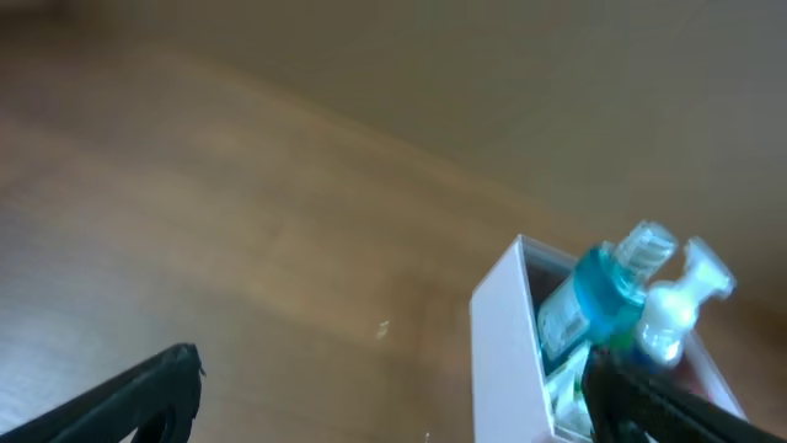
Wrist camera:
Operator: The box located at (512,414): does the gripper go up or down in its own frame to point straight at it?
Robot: down
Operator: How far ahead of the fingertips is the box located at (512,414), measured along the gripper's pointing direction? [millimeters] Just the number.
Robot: 121
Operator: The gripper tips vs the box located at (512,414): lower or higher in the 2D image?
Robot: Higher
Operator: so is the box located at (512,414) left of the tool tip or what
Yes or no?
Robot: No
